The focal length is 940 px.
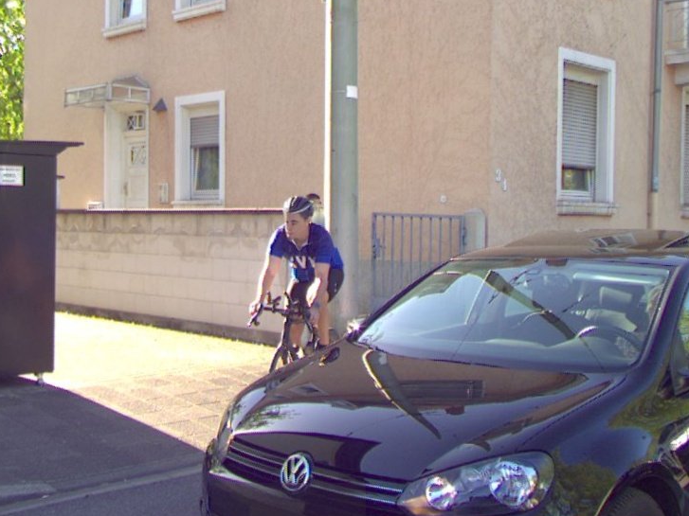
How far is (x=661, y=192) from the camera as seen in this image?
16.1 m

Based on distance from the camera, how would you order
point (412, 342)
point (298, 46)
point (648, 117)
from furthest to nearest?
point (648, 117)
point (298, 46)
point (412, 342)

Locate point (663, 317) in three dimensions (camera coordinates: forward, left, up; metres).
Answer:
(4.04, -1.25, -0.23)

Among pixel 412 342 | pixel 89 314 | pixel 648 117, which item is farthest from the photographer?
pixel 648 117

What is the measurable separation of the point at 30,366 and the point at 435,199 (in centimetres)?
710

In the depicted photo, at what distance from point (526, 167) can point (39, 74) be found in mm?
11284

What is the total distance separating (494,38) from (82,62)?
9366 mm

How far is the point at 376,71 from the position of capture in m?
13.8

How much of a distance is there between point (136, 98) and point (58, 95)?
272cm

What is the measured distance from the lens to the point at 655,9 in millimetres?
16003

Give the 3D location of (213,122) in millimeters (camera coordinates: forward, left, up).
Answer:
(16238, 2277, 2266)

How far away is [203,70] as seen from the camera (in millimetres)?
16101

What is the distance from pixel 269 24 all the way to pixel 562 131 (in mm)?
4750

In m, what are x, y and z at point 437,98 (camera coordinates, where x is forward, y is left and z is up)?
(13.10, -1.22, 2.07)

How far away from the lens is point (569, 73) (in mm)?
14313

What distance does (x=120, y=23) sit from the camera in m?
17.5

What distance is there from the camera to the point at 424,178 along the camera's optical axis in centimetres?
1330

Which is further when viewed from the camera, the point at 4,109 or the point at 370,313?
the point at 4,109

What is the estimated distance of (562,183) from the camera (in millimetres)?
13916

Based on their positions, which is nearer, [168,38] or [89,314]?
[89,314]

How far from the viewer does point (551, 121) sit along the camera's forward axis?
1366 centimetres

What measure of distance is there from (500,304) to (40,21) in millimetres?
16576

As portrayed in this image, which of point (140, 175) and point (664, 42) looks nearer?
point (664, 42)
